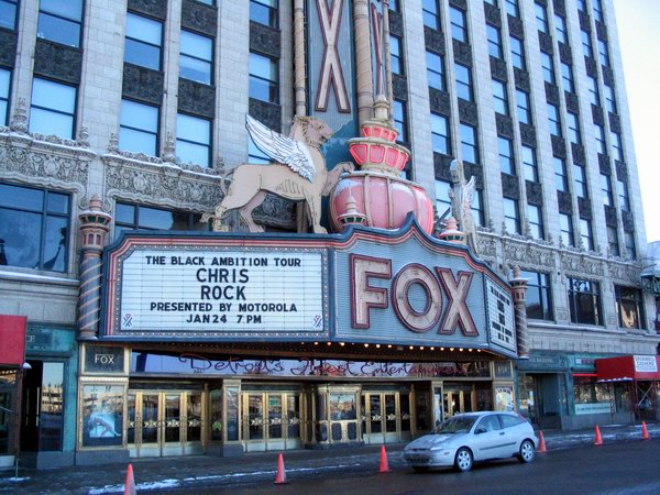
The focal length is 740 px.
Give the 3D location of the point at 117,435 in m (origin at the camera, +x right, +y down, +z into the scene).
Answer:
(-6.78, 5.98, 23.47)

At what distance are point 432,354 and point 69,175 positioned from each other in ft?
52.2

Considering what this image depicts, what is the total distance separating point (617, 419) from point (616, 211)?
12904 millimetres

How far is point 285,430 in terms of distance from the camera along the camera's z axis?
28656 millimetres

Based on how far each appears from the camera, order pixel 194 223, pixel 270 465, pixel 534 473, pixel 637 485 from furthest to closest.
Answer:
pixel 194 223, pixel 270 465, pixel 534 473, pixel 637 485

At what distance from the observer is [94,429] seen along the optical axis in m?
23.1

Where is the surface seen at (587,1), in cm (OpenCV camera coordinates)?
(1745, -1663, 4981)

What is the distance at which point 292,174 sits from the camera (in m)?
27.0

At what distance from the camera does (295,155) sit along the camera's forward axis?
88.6 feet

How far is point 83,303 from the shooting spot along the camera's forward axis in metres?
23.0

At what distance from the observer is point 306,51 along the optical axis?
31266 mm

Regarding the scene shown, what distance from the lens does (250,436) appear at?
2770 cm

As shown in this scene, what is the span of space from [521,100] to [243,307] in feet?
85.0

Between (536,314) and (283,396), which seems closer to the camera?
(283,396)

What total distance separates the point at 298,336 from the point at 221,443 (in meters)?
5.37

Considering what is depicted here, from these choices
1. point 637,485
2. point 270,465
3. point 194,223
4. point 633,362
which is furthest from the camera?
point 633,362

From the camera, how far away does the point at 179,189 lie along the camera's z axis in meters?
27.1

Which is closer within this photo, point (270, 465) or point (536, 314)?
point (270, 465)

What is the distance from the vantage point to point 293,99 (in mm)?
31297

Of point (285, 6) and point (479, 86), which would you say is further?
point (479, 86)

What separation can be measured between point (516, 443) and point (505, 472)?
2520 mm

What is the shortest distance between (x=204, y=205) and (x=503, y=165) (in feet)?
63.1

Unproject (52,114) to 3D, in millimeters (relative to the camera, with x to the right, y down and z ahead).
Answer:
(-9481, -4525, 25141)
